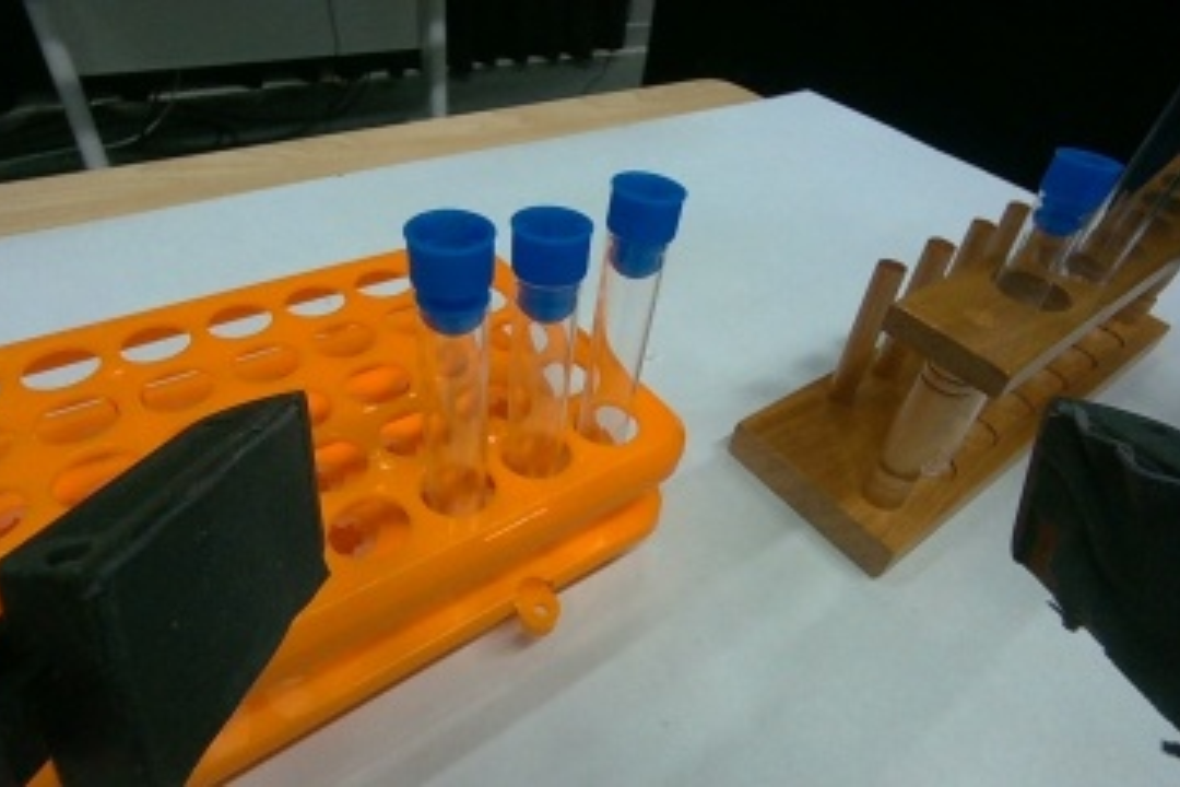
**Question:** Estimate the distance that separates the wooden rack seen at x=939, y=437 and the test tube seen at x=644, y=195. Use centimetres. Round it. Number only.
**Answer:** 12

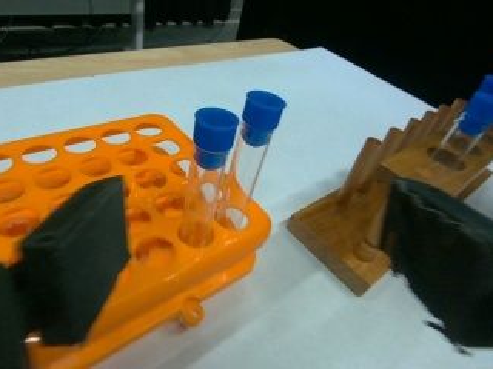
**Question:** Estimate the distance that separates the test tube seen at x=214, y=126 and the blue cap seen at x=265, y=105. Use centimetres. Round it. Number only.
**Answer:** 3

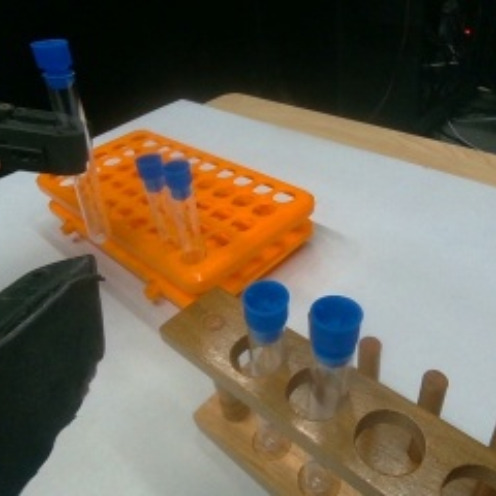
**Question:** Estimate the distance that separates the blue cap seen at x=337, y=313 and the orange rack seen at x=255, y=209. Use centimetres. Round it. Number only.
**Answer:** 20

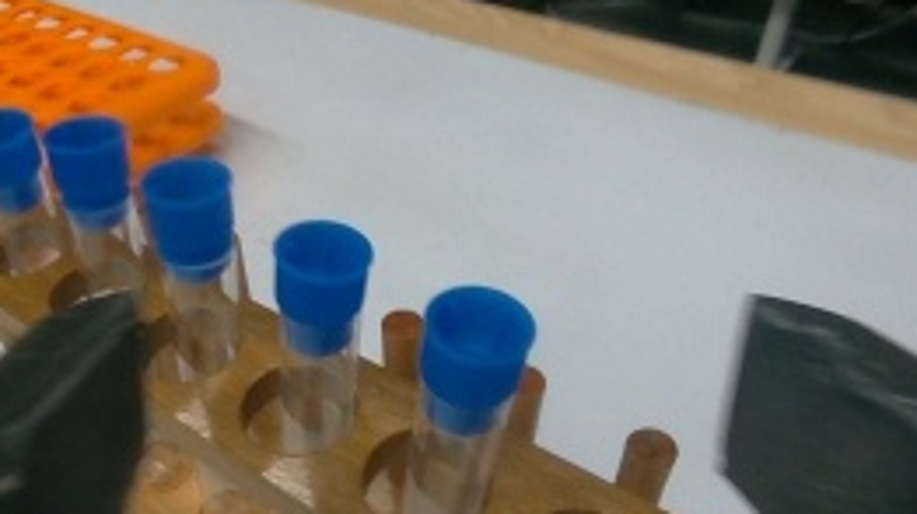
**Question:** Estimate the distance that separates the blue cap seen at x=320, y=250 and the blue-capped test tube seen at x=477, y=319. Use centimetres. Round it. Number only.
**Answer:** 3

